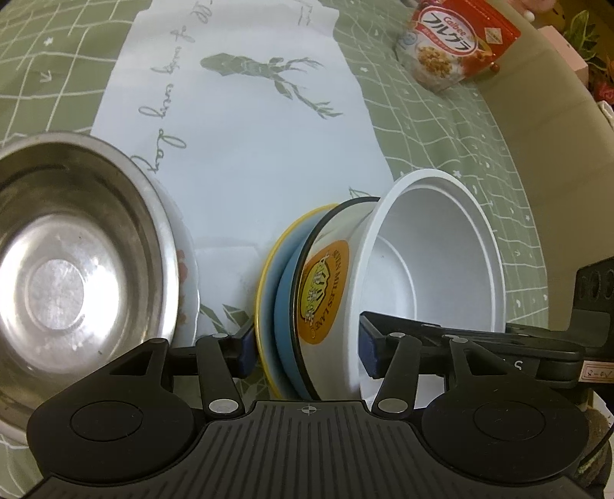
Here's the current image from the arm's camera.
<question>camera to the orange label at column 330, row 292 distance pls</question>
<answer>4.1 inches.</answer>
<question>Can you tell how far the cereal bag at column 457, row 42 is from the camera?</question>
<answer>15.8 inches.</answer>
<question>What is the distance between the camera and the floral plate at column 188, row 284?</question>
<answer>6.2 inches.</answer>
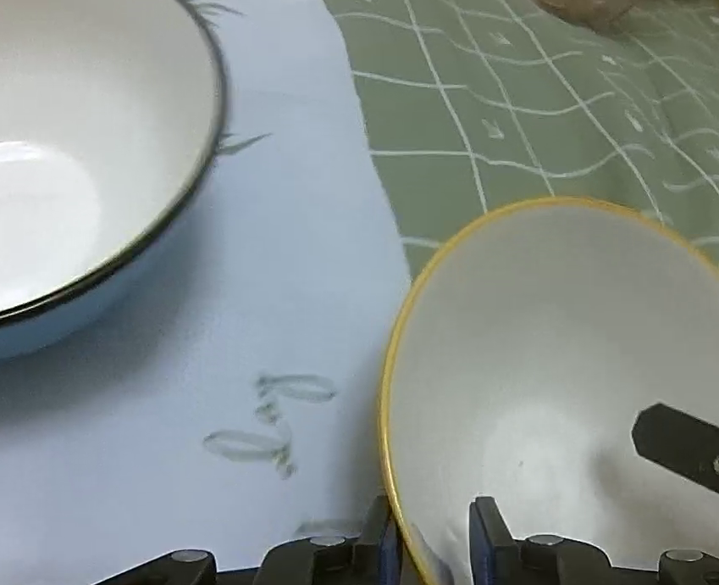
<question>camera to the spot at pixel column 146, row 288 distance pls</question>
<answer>8.0 inches.</answer>
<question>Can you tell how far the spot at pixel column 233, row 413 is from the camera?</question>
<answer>7.5 inches.</answer>
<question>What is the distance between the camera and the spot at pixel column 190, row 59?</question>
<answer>7.1 inches.</answer>
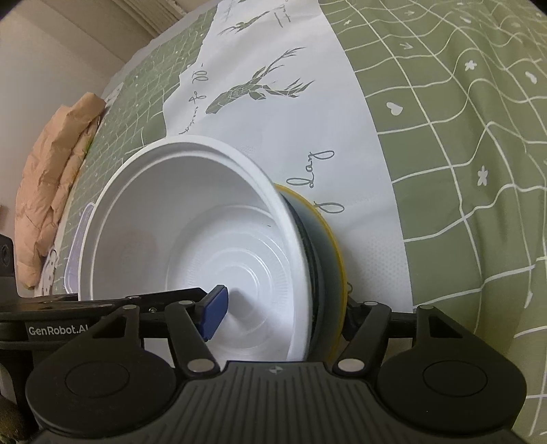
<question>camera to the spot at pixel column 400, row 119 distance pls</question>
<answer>7.5 inches.</answer>
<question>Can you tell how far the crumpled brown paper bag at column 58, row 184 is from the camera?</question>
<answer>26.3 inches.</answer>
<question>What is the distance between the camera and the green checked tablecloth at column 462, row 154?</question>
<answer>6.0 inches.</answer>
